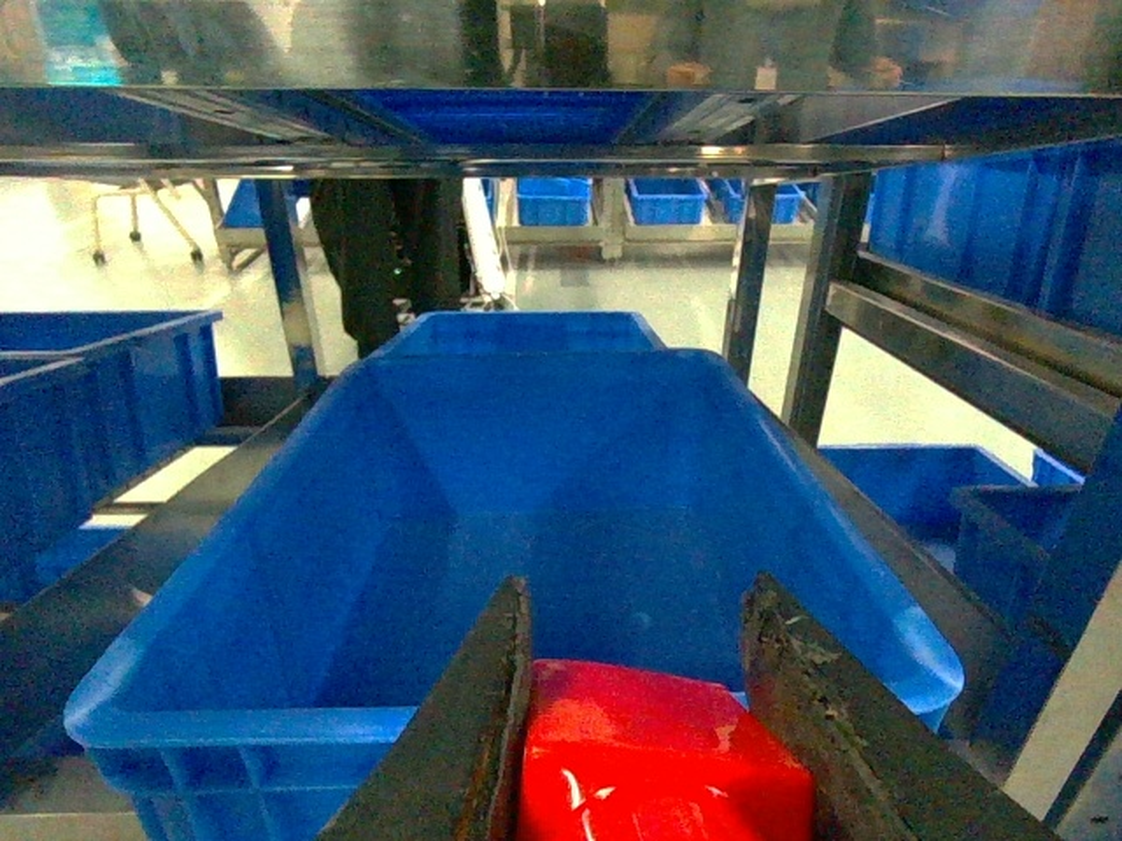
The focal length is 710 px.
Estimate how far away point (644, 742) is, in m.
0.074
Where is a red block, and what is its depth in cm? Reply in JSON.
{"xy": [658, 752], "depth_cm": 7.2}
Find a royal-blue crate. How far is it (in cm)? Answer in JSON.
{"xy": [528, 510], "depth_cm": 69.0}
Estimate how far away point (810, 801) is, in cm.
7.5
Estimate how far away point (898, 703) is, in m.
0.072
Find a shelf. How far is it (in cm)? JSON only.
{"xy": [826, 289], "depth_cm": 97.6}
